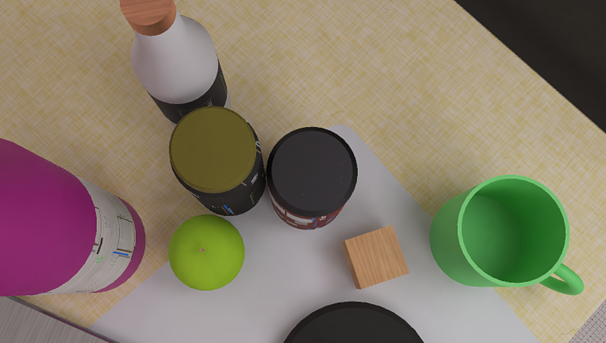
In camera coordinates, the mug seen at (504,237) has a depth of 60 cm.
In camera coordinates, the jar seen at (218,159) has a depth of 46 cm.
In camera coordinates, the cube seen at (374,257) has a depth of 56 cm.
In camera coordinates, the can seen at (310,177) has a depth of 49 cm.
In camera coordinates, the spot at (350,118) has a depth of 62 cm.
In camera coordinates, the spot at (472,221) has a depth of 60 cm.
Measured from the camera, the closer of the spot at (190,139) and the spot at (583,36) is the spot at (190,139).
